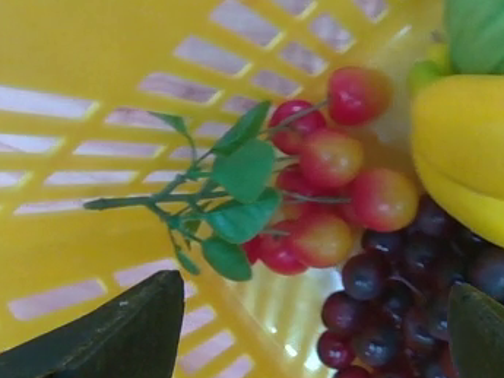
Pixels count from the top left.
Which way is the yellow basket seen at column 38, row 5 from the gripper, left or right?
left
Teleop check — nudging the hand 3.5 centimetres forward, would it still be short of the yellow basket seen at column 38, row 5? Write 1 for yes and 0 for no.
0
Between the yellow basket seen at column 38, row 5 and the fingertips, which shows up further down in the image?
the fingertips
